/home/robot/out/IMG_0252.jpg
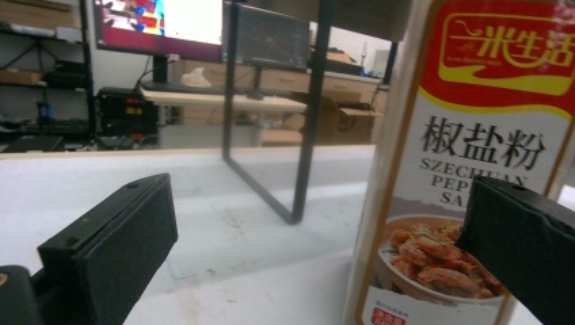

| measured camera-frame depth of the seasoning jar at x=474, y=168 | 11 centimetres |
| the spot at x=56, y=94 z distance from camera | 244 centimetres |
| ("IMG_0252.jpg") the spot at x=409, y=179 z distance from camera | 12 centimetres |
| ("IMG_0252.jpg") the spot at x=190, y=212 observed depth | 27 centimetres |
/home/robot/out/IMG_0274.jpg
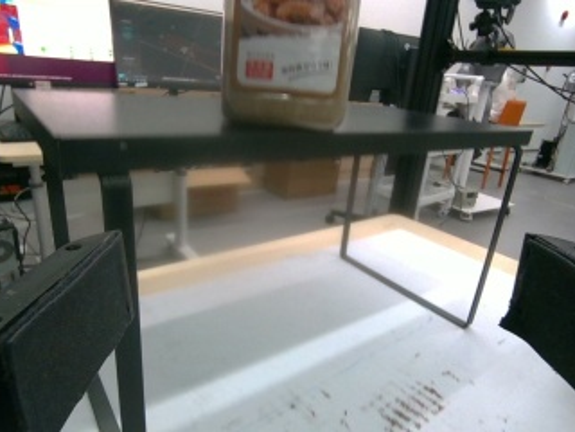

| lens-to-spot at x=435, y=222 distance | 280 centimetres |
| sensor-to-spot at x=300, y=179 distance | 301 centimetres |
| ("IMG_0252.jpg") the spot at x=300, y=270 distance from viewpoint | 21 centimetres |
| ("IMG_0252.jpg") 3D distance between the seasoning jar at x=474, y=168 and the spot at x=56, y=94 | 312 centimetres |
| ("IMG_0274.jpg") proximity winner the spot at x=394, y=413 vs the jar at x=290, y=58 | the jar at x=290, y=58 |
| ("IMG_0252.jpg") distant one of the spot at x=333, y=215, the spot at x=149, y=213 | the spot at x=333, y=215 |
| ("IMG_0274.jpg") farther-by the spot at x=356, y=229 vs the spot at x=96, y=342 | 61 centimetres |
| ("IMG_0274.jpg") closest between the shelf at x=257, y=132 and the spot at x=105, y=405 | the shelf at x=257, y=132 |
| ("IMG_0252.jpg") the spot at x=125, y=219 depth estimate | 7 centimetres |
